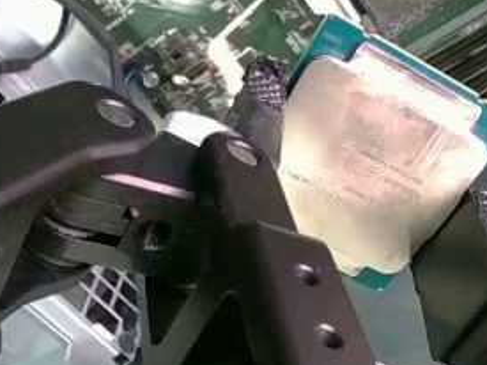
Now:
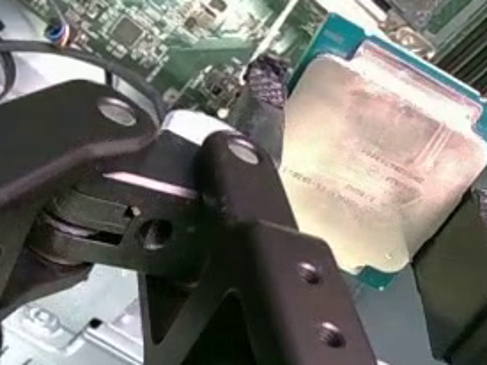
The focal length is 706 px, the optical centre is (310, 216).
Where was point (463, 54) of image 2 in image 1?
hidden
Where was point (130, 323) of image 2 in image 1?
hidden
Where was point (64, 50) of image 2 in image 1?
out of view
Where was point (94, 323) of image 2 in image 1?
hidden
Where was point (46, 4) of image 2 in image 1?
out of view
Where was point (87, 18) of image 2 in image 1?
out of view
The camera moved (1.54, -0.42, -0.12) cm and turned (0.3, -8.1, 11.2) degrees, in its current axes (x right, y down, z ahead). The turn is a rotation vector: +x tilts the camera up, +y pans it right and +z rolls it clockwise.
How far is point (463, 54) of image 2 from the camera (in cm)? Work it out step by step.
In image 1: hidden, so can't triangulate
Depth ≈ 32.3 cm
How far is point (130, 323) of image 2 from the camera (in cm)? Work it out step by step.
In image 1: hidden, so can't triangulate
Depth ≈ 33.2 cm
